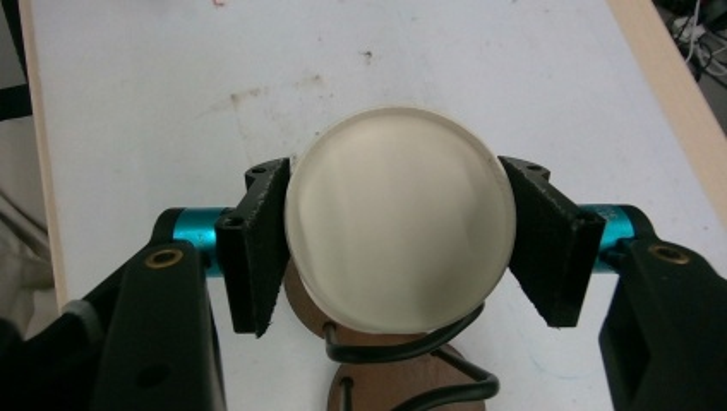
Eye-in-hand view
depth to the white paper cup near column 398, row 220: 4 inches
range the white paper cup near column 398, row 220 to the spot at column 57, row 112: 12 inches
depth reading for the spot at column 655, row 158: 13 inches
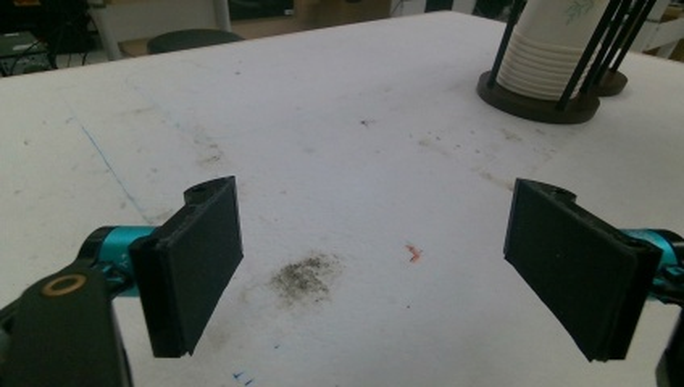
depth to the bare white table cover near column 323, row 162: 9 inches
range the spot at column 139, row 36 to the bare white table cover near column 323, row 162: 76 inches
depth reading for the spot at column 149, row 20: 67 inches
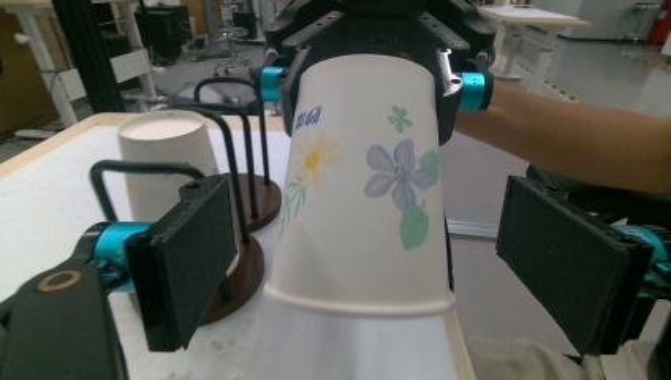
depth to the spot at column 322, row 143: 4 inches
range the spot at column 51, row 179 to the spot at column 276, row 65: 17 inches
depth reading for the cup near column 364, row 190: 4 inches
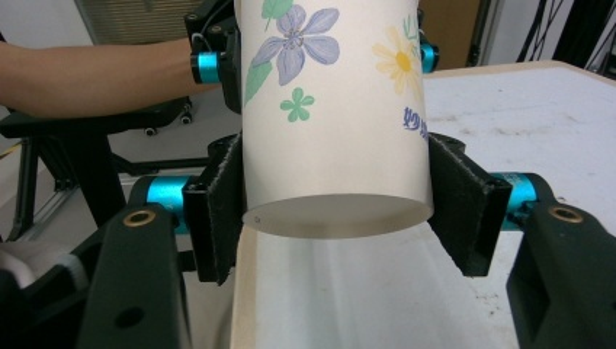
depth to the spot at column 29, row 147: 46 inches
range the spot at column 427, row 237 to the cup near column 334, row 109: 8 inches
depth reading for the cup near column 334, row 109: 3 inches
